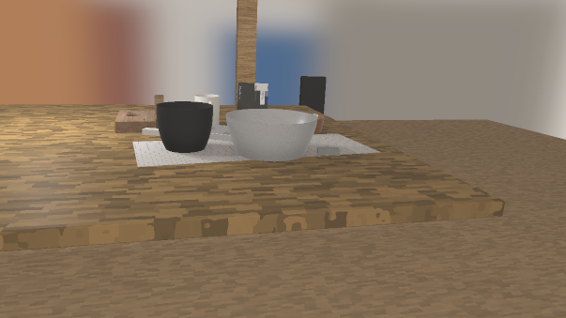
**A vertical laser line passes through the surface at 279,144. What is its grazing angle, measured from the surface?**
19°.

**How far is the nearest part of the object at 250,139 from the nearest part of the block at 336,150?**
2.4 centimetres.

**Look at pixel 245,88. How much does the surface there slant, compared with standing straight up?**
14°.

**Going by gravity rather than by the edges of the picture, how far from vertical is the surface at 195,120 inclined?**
3°.

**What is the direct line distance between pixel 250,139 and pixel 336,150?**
21.4 centimetres.

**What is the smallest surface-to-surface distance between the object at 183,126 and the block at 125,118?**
13.5 centimetres.

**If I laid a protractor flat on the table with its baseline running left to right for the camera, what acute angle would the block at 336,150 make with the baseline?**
0°.

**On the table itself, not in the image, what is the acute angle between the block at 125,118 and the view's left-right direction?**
73°.

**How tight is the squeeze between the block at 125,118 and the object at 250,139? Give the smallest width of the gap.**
25.6 centimetres.

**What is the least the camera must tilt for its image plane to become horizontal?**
75°.

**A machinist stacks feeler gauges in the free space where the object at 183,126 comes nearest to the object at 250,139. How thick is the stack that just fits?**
3.2 centimetres.

